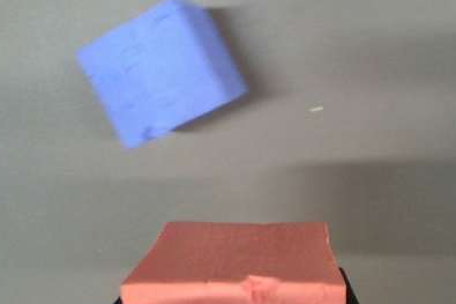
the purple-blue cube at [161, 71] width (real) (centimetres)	7.9
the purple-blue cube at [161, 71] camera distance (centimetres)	22.9
